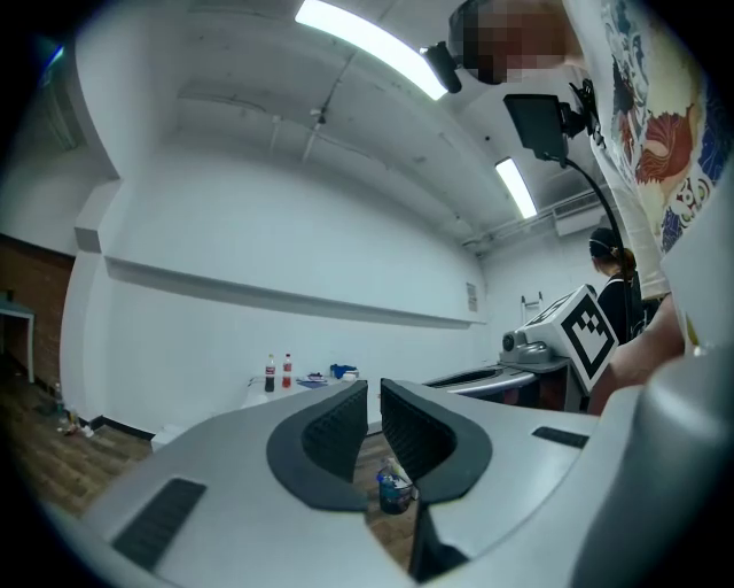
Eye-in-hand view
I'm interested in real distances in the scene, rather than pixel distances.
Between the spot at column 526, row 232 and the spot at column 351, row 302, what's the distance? 11.3 ft
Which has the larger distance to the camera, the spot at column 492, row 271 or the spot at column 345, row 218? the spot at column 492, row 271
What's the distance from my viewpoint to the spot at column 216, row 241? 3.7 ft
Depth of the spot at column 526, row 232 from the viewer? 8.3 ft
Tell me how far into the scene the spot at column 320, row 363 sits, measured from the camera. 5.1 ft
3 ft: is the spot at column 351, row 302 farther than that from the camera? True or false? true
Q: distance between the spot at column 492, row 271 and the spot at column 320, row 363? 12.0 ft
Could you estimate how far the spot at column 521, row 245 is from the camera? 8.9 ft
